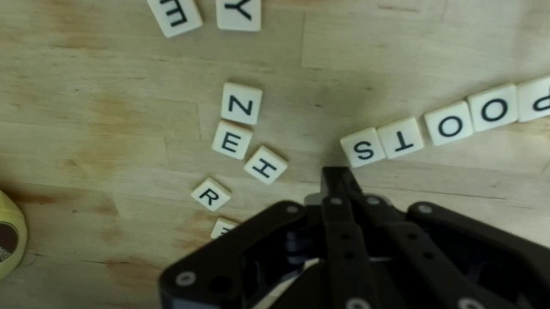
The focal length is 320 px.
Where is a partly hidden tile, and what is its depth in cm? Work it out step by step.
Position in the image: (362, 146)
Opposite edges: (346, 154), (379, 141)
Span in the image = sqrt((379 - 346)^2 + (154 - 141)^2) = 35 px
True span: about 1.8 cm
Distance = focal length * true span / span in the image = 320 * 1.8 / 35 = 16.5 cm
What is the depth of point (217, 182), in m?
0.191
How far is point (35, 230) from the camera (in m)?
0.237
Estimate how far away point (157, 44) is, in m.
0.148
